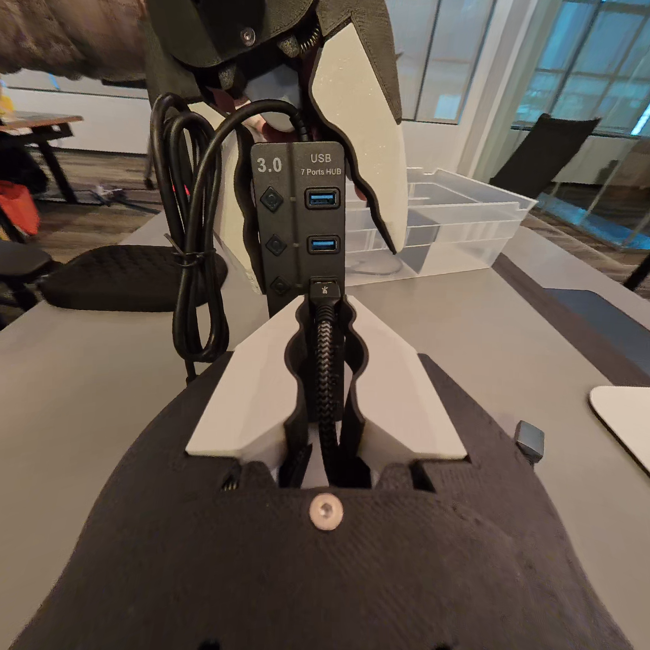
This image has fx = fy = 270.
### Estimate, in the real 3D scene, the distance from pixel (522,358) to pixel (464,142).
About 557 centimetres.

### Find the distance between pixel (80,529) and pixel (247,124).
About 24 centimetres.

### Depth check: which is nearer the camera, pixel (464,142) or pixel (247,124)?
Pixel (247,124).

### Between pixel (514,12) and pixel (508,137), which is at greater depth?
Pixel (508,137).

